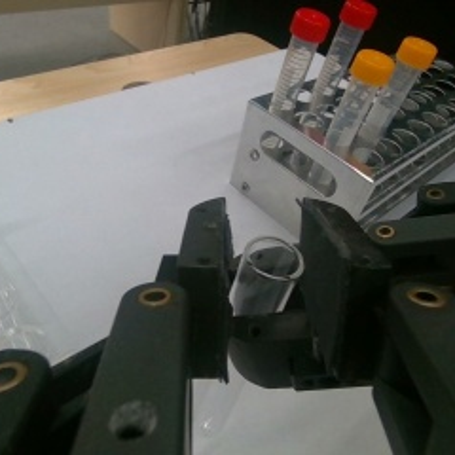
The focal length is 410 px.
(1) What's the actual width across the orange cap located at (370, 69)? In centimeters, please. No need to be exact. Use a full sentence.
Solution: The orange cap located at (370, 69) has a width of 2 centimeters.
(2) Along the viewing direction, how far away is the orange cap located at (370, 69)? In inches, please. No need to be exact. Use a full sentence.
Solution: Along the camera's viewing axis, the orange cap located at (370, 69) is 8 inches out.
